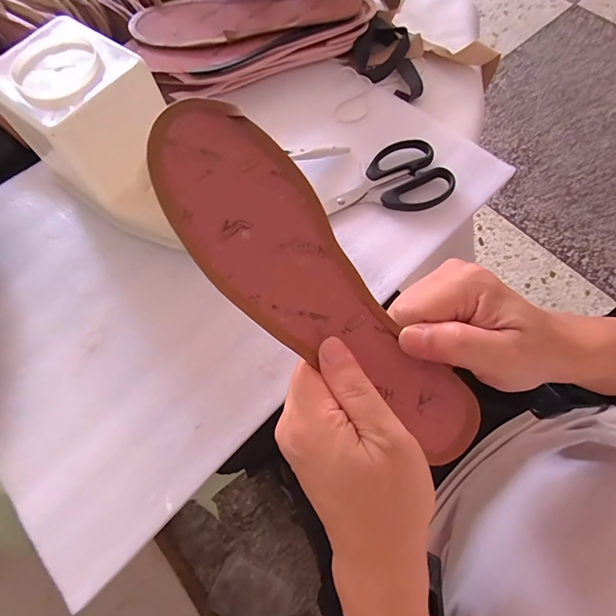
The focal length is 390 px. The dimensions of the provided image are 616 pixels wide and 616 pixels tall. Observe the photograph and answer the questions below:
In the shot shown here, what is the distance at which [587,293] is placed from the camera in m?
1.061

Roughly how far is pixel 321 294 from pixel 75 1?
0.483 meters

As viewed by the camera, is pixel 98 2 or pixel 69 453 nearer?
pixel 69 453

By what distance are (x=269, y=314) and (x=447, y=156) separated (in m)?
0.280

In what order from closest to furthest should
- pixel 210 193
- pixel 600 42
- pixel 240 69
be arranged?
pixel 210 193, pixel 240 69, pixel 600 42

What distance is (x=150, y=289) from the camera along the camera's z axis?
0.341m

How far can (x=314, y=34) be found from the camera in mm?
429

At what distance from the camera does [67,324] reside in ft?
1.138

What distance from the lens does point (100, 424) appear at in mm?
306

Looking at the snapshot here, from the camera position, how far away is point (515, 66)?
4.611 feet

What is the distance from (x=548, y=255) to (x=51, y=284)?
3.876ft

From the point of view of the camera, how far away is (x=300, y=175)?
0.226 metres

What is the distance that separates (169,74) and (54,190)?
0.169 metres

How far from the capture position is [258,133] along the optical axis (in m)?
0.221

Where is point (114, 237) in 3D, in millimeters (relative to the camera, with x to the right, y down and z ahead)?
(-180, -65, 363)

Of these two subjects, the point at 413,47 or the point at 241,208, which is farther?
the point at 413,47

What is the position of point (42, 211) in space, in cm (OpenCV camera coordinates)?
(-26.7, -9.7, 39.3)

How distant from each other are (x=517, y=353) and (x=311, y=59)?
404mm

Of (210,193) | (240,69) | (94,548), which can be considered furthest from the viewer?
(240,69)

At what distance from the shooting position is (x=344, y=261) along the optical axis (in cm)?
23.0

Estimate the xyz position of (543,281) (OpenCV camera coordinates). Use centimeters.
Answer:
(65.3, -7.4, 108.2)

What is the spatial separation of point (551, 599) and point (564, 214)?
116.9 centimetres

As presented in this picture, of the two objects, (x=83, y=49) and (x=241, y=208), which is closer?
(x=241, y=208)
